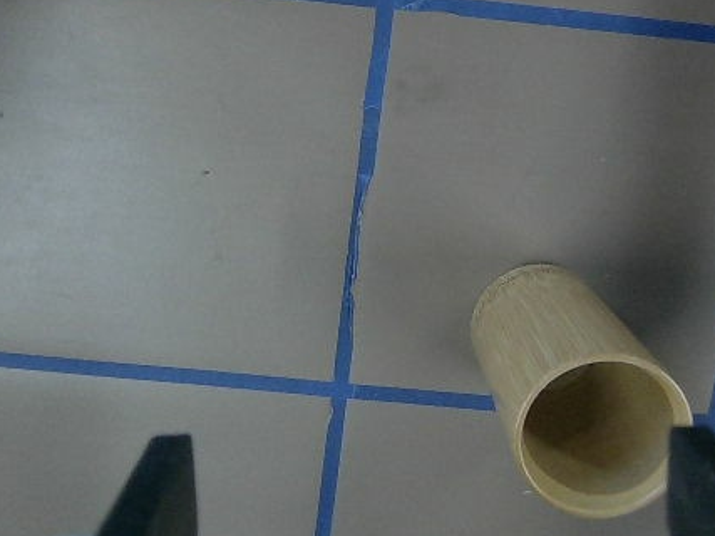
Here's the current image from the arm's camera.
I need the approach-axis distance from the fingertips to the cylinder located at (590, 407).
26.4 cm

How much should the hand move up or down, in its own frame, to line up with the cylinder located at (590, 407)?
down: 10.7 cm

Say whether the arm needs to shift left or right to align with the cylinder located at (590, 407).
right

